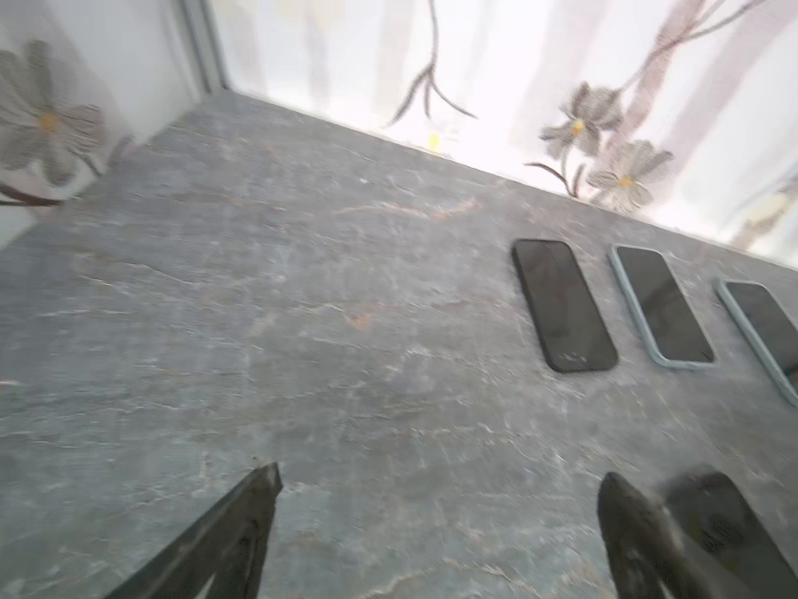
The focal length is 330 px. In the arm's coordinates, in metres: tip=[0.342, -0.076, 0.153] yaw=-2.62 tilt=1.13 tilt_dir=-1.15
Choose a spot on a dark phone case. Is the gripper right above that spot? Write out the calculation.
Dark phone case: pixel (556, 367)
Spot straight below the gripper: (381, 533)
Error right in the image ≈ 0.144 m
Error up in the image ≈ 0.117 m
Image right, in the arm's axes = (cos(yaw), sin(yaw)) = (cos(-2.62), sin(-2.62)) = (-0.867, -0.498)
Image up, in the arm's axes = (-sin(yaw), cos(yaw)) = (0.498, -0.867)
Move = error right × image right + error up × image up = 0.144 × (-0.867, -0.498) + 0.117 × (0.498, -0.867) = (-0.067, -0.173) m
Goal = tip + move = (0.342, -0.076) + (-0.067, -0.173) = (0.275, -0.249) m
Length of the move = √((-0.067)² + (-0.173)²) = 0.186 m
Lined up (within 0.02 m)? 0.186 ≥ 0.02, so no
